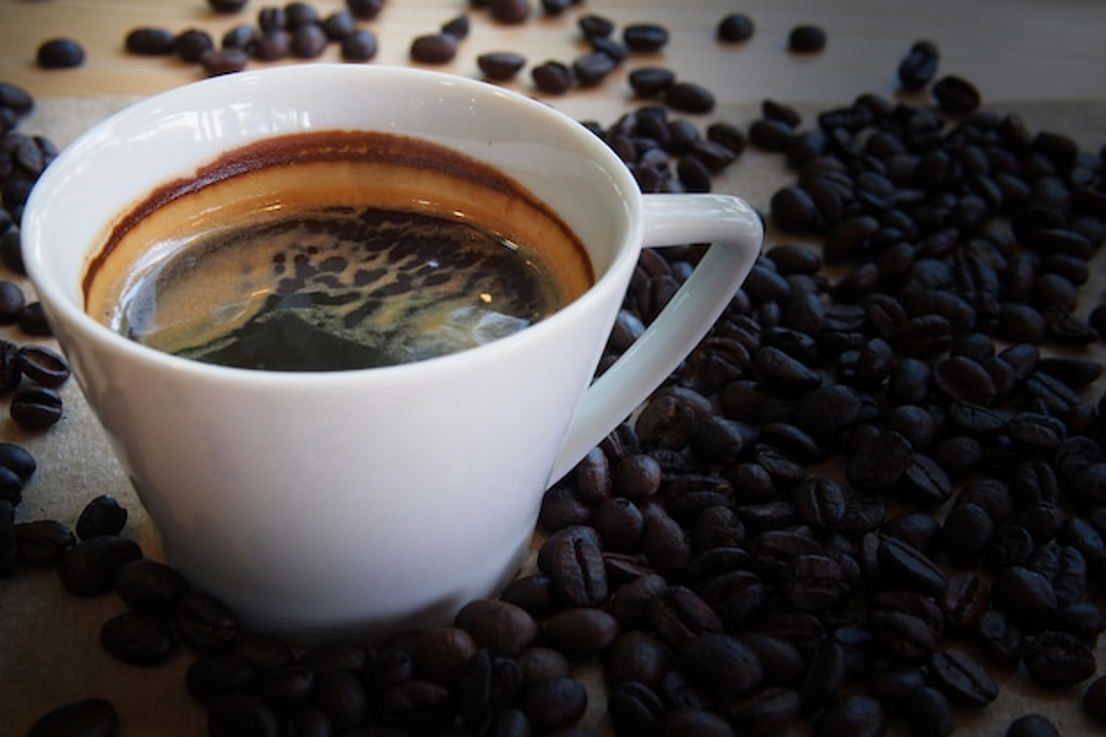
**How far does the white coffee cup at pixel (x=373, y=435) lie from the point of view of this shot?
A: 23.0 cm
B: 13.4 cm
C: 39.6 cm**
A

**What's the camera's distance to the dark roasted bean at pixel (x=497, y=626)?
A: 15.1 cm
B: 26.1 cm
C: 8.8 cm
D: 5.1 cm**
B

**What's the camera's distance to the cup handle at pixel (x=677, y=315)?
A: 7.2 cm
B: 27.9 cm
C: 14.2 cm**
B

